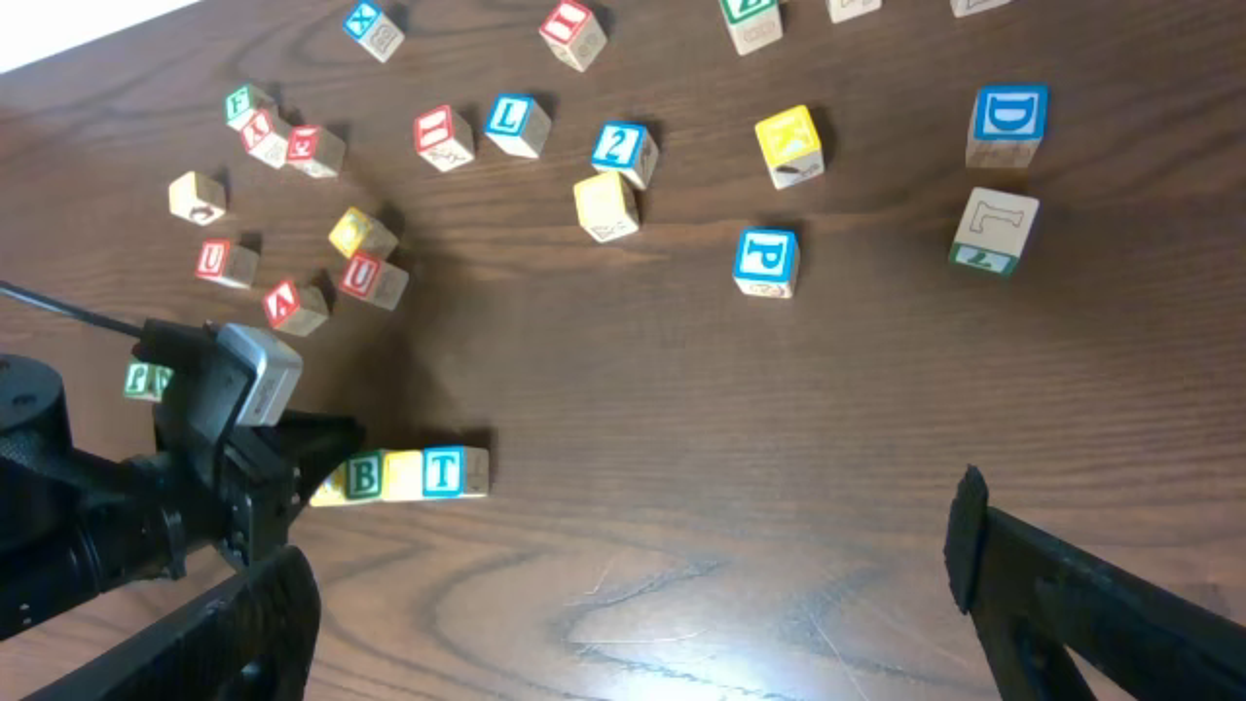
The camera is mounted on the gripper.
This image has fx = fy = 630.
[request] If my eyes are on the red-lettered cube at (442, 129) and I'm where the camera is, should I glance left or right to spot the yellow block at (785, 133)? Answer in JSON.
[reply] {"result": "right"}
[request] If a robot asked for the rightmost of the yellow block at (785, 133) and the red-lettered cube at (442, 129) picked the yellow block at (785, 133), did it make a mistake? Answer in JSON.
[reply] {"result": "no"}
